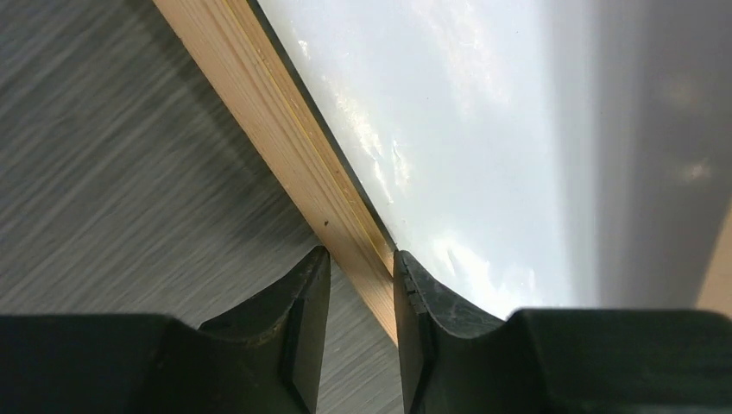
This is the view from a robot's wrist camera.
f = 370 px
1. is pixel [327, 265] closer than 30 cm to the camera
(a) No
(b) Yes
(b)
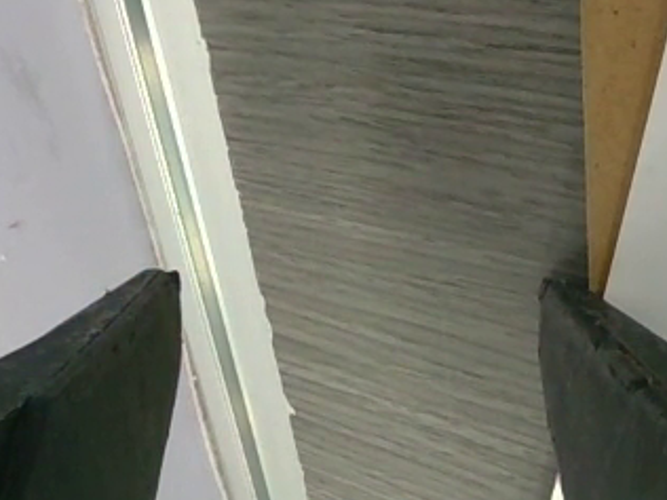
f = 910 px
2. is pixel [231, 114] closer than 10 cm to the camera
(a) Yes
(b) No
(b)
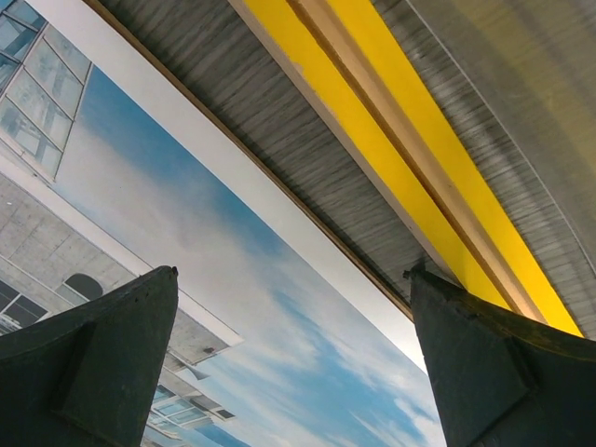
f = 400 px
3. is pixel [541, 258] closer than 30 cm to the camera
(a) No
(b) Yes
(b)
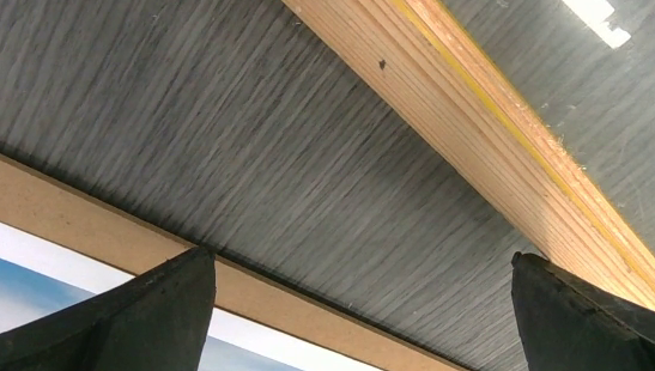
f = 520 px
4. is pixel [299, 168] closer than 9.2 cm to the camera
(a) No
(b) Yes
(a)
